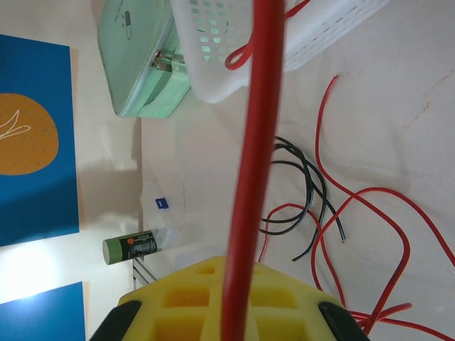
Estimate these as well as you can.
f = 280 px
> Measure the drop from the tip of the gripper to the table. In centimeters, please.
~18.2 cm.
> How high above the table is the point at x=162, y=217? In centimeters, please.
~1.8 cm.
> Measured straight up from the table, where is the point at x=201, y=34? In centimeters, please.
~9.1 cm.
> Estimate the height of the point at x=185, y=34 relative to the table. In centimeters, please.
~10.4 cm.
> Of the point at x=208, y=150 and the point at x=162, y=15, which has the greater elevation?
The point at x=162, y=15.
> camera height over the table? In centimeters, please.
~23.7 cm.
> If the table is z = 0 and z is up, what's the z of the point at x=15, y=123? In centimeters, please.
~23.0 cm.
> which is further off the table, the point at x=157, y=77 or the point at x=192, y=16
The point at x=192, y=16.
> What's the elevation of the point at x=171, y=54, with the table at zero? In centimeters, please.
~6.4 cm.
